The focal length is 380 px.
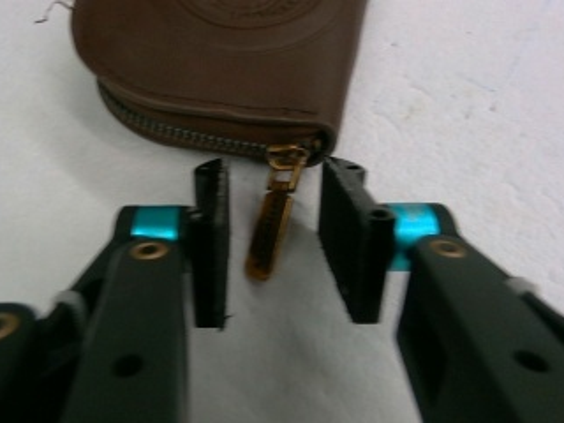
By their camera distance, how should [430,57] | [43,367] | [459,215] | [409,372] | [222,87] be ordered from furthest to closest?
[430,57] > [459,215] > [222,87] > [409,372] > [43,367]

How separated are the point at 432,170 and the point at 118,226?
9.5 cm

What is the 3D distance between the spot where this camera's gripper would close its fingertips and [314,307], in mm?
24

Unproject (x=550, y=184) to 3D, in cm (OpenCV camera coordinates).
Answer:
(8.3, -0.9, 12.7)

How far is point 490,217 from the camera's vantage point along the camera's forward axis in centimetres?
11.9

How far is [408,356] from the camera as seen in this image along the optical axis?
0.073 m

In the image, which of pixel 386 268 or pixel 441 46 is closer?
pixel 386 268

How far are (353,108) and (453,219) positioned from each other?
0.063 metres

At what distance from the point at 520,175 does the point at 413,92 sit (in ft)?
0.141

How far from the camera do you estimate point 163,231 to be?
74mm

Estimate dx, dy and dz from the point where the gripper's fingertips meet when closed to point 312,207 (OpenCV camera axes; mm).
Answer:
(11, -8, 1)

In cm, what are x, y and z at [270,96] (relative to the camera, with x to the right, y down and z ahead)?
(-0.3, -2.9, 9.8)

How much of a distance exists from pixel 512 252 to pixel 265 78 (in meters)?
0.085

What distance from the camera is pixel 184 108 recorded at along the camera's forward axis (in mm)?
94

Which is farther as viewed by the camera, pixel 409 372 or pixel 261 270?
pixel 261 270

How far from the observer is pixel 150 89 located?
0.094 m

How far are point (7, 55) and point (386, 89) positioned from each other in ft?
0.434

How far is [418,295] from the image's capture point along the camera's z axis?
69 millimetres

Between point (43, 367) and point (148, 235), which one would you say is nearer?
point (43, 367)

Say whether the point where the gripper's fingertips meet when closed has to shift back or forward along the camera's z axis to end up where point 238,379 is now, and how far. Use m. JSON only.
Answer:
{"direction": "back", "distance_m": 0.021}

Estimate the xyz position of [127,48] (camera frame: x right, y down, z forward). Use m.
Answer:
(-0.041, -0.043, 0.097)

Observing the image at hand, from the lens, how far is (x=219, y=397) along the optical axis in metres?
0.089

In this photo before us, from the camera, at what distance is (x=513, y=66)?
148 millimetres

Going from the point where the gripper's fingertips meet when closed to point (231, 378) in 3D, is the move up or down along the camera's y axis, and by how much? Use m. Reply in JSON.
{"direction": "down", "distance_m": 0.034}

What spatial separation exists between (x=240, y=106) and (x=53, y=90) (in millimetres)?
71

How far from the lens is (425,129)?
0.429 ft

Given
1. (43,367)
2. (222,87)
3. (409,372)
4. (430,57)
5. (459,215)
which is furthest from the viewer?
(430,57)
